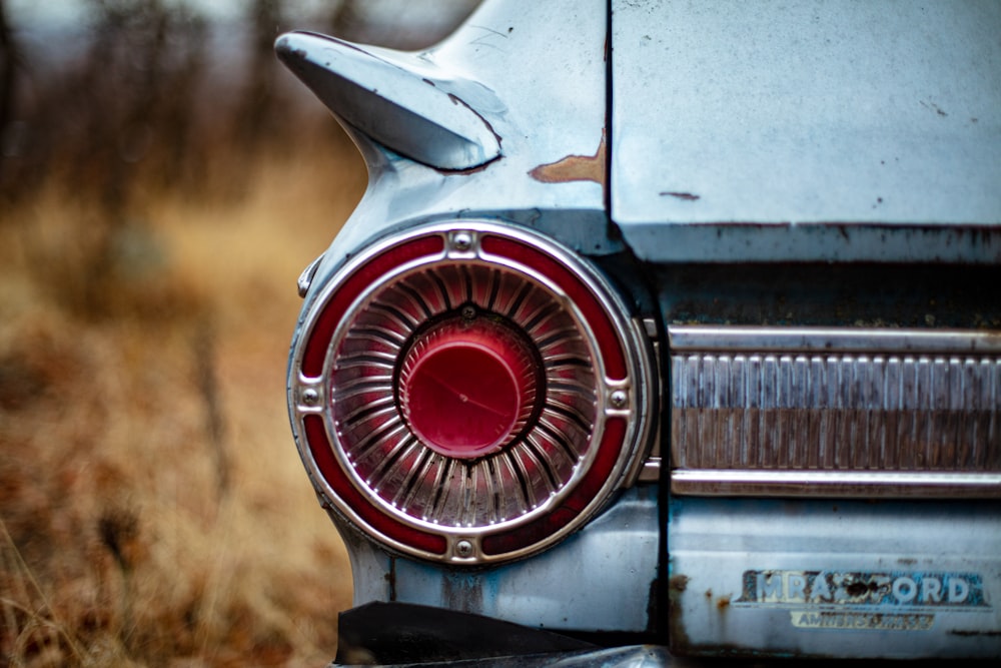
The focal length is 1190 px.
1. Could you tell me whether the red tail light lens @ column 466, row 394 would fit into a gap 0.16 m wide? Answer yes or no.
No
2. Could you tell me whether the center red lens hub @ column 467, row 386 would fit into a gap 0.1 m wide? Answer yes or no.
Yes
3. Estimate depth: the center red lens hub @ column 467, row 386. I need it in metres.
0.657 m
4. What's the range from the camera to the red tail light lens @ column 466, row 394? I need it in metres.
0.657 m
